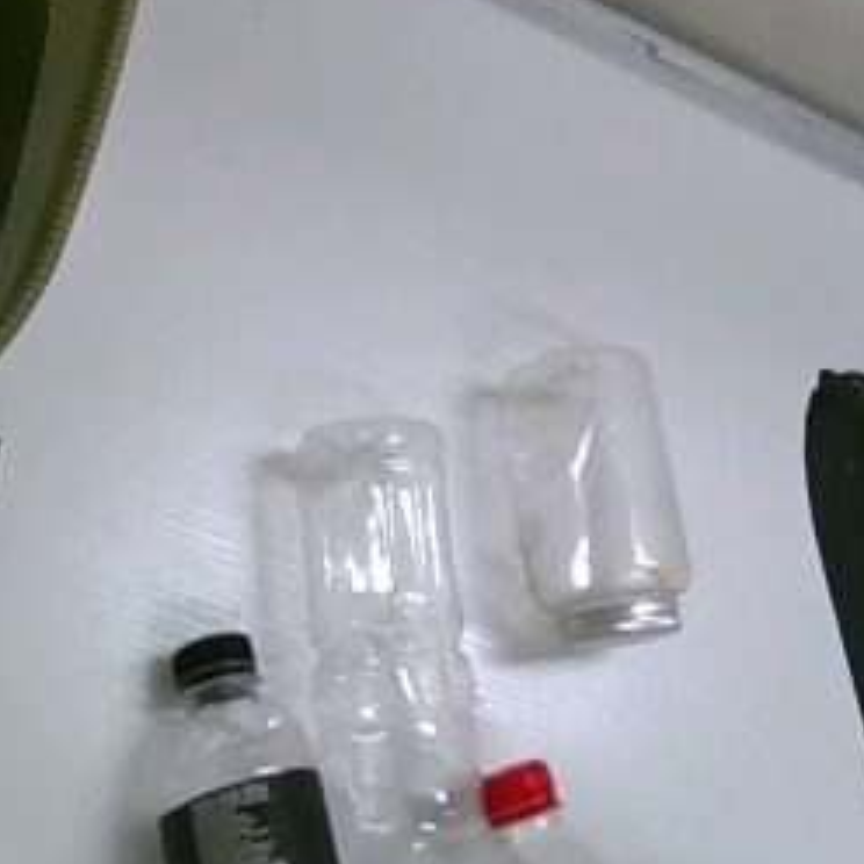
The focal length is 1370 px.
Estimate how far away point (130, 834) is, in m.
0.517
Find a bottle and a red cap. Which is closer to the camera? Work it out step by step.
Bottle: at (245, 823), depth: about 48.0 cm
Red cap: at (524, 789), depth: about 56.0 cm
Depths: 48.0 < 56.0
Closer: bottle
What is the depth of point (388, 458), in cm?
59.8
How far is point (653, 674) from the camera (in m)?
0.639
